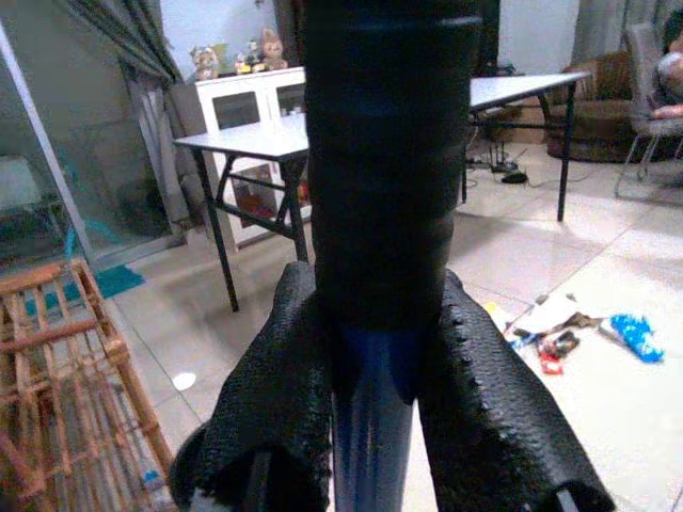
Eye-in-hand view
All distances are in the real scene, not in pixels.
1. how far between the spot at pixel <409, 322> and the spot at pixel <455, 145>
2.9 cm.
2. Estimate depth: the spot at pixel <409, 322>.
7.1 cm.
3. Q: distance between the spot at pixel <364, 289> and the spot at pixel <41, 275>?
130.9 cm.
